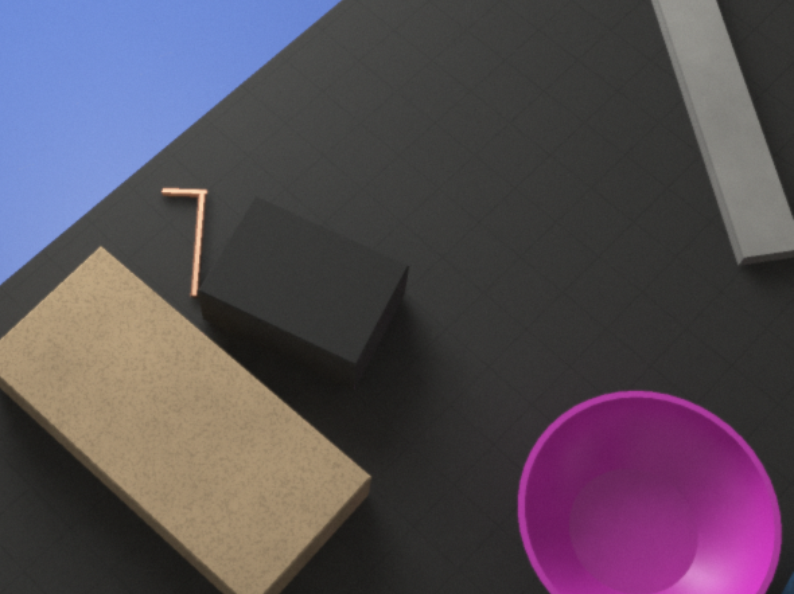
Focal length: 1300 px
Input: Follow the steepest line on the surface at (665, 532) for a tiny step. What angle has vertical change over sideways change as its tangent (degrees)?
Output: 0 degrees.
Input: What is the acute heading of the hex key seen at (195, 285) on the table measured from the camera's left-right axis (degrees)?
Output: 90 degrees.
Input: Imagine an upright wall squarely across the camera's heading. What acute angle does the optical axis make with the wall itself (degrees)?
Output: 24 degrees.
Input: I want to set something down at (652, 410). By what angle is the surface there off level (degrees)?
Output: 60 degrees.
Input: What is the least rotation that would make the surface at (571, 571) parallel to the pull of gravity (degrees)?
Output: 50 degrees.
